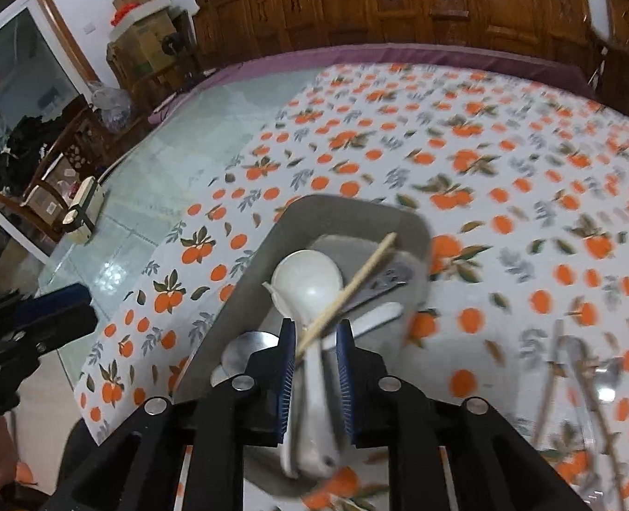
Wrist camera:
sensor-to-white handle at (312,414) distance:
16.6 centimetres
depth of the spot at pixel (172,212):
40.2 centimetres
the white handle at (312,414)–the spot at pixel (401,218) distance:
15.2 centimetres
